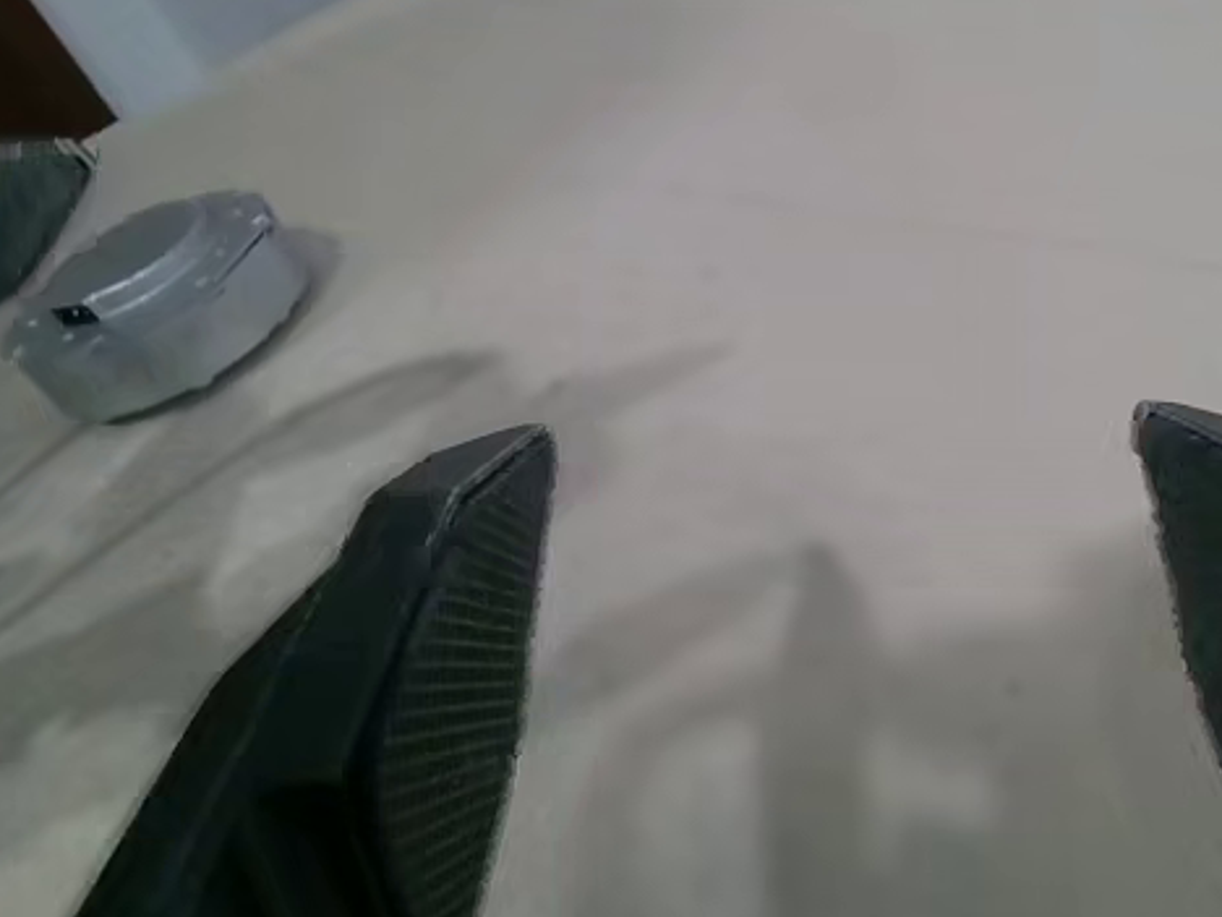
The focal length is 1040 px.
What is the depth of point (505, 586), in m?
0.087
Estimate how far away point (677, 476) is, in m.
0.224
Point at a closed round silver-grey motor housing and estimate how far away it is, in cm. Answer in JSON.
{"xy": [160, 299], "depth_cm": 29.5}
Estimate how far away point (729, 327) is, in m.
0.264
